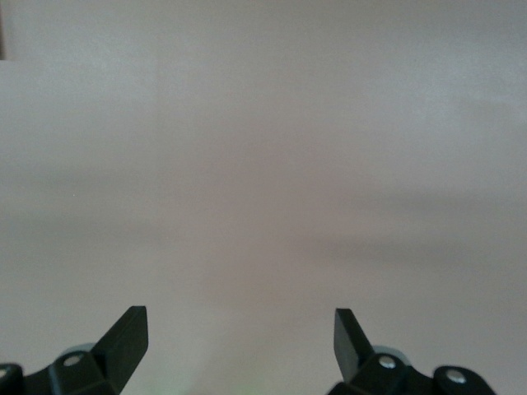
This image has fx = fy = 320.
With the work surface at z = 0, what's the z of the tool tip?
approximately 367 millimetres
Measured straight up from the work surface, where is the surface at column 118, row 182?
approximately 0 millimetres
